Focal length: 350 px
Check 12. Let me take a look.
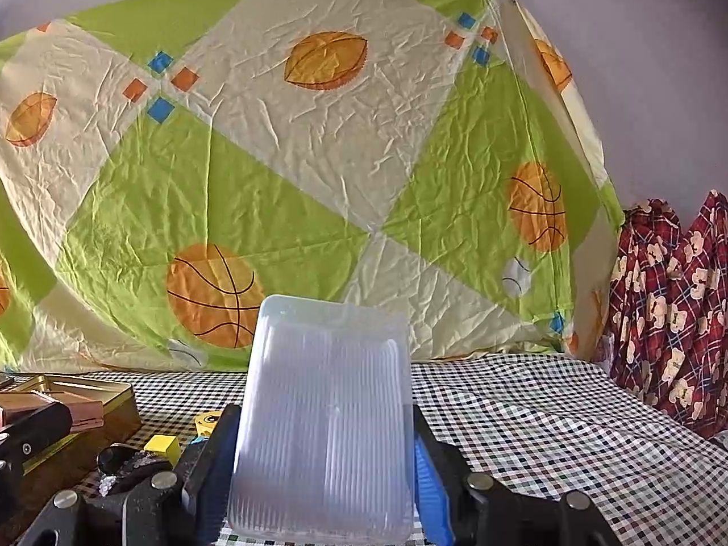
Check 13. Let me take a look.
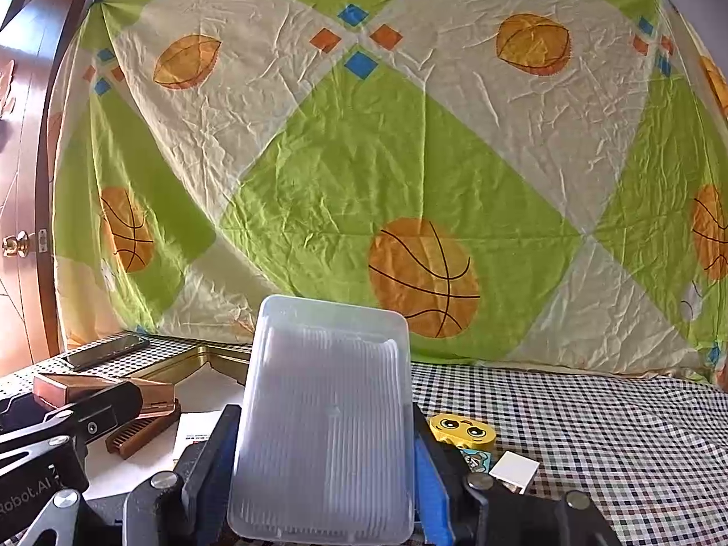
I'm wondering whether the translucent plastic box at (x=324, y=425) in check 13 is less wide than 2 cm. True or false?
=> False.
